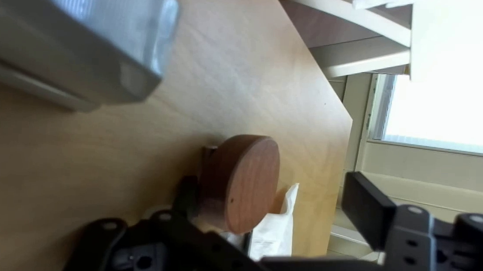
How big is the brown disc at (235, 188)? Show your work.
Actual size: about 5.0 cm
Endpoints: (228, 231), (245, 134)
Size in pixels = sqrt((245 - 228)^2 + (231 - 134)^2) = 98 px
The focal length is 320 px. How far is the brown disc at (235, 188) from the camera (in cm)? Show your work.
Depth = focal length * actual size / size in pixels = 320 * 5.0 / 98 = 16.3 cm
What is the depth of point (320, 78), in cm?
34.6
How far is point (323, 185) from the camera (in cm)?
45.7
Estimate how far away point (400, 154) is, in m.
1.09
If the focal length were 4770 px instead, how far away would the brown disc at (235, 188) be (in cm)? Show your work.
Depth = focal length * actual size / size in pixels = 4770 * 5.0 / 98 = 243.4 cm
